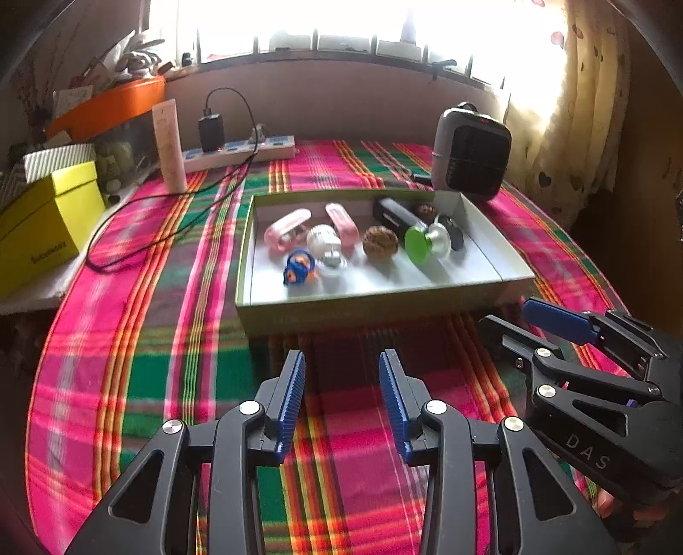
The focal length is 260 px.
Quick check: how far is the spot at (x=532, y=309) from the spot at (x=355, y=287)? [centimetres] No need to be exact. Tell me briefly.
Around 14 centimeters.
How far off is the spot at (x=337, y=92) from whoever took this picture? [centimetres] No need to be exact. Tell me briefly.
That's 49 centimeters.
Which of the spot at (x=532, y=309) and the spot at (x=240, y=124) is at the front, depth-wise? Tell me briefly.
The spot at (x=532, y=309) is the nearer one.
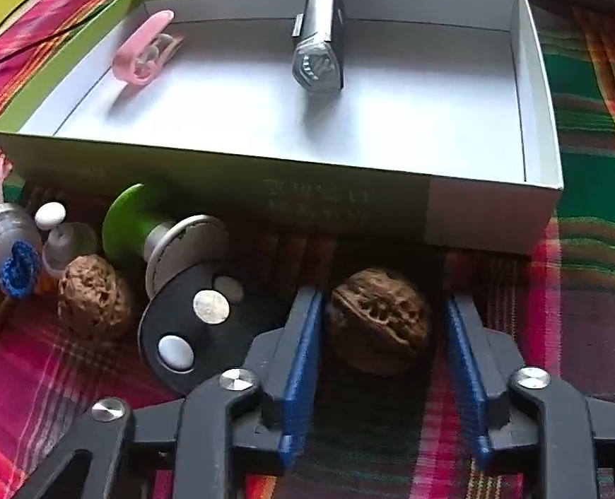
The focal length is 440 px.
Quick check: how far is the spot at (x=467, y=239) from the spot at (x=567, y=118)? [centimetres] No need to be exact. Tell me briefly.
Around 9 centimeters.
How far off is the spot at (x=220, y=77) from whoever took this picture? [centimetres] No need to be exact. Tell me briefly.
That's 21 centimeters.
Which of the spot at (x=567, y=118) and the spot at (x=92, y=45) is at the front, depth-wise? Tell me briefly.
The spot at (x=567, y=118) is the nearer one.
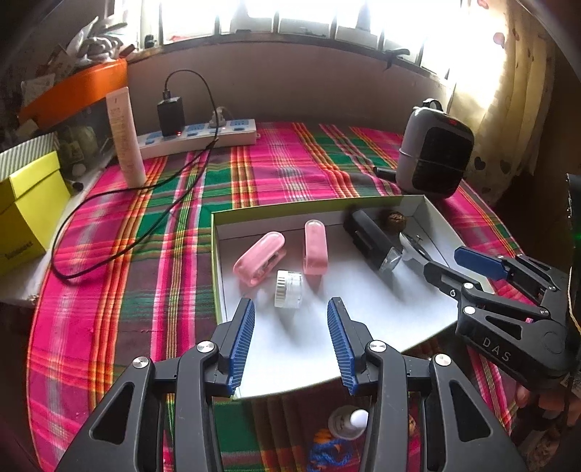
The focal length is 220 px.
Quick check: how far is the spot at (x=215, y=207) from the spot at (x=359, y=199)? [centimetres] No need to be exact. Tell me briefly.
Around 15 centimeters.
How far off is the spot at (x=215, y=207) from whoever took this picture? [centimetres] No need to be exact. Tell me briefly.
That's 24 centimeters.
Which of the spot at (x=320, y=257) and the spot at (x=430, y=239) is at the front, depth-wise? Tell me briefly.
The spot at (x=320, y=257) is the nearer one.
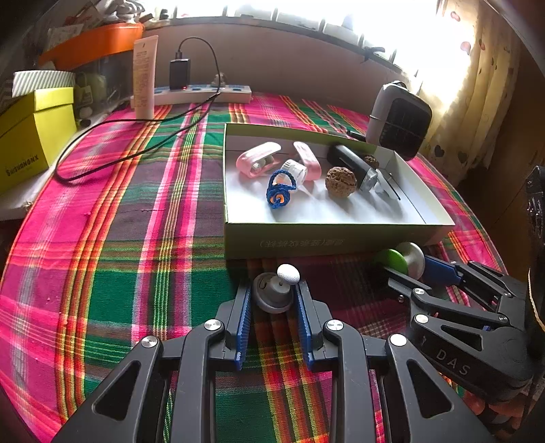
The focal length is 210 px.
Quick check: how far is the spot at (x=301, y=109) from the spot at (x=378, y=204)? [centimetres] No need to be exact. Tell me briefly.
Around 31 centimeters.
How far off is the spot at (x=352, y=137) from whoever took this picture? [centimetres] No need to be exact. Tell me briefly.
That's 34 centimeters.
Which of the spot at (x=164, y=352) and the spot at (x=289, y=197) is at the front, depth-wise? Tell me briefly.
The spot at (x=164, y=352) is the nearer one.
